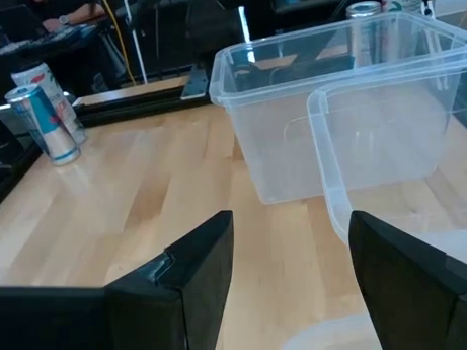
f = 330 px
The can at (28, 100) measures 5 cm across.
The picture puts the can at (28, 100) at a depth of 51 cm.
